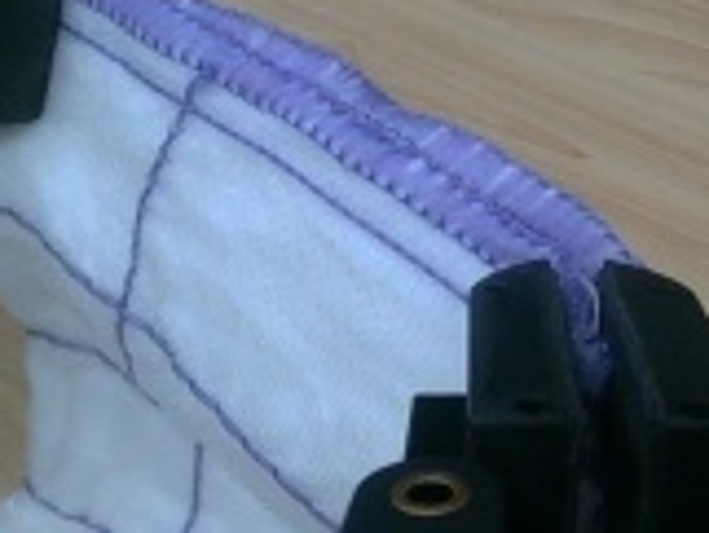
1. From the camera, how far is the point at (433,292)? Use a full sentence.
The camera sees the point at (433,292) at a depth of 0.097 m.
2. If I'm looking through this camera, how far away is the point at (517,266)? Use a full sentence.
The camera is separated from the point at (517,266) by 0.093 m.
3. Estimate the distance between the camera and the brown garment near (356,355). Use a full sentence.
I don't see any brown garment in this image.
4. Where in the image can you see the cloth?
(209,257)
